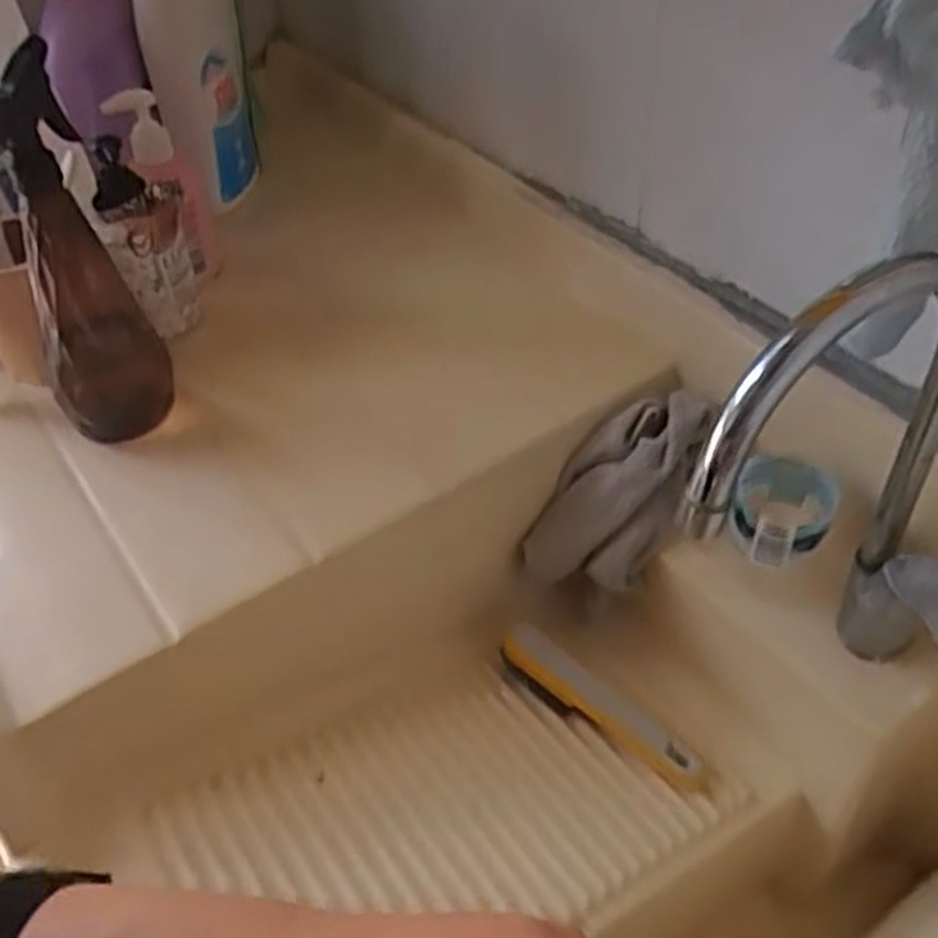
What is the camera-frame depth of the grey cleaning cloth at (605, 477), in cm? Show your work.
Edge pixels: (677, 388), (571, 574)
Real span across the view ≈ 15.6 cm
Apparent span = √((677 − 571)² + (574 − 388)²) = 214 px
Focal length ≈ 960 px
Distance = focal length × real span ÷ apparent span = 960 × 15.6 ÷ 214 = 70.0 cm
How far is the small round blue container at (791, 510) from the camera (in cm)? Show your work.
Edge pixels: (778, 455), (778, 566)
Real span across the view ≈ 7.2 cm
Apparent span = 566 − 455 = 111 px
Distance = focal length × real span ÷ apparent span = 960 × 7.2 ÷ 111 = 62.3 cm
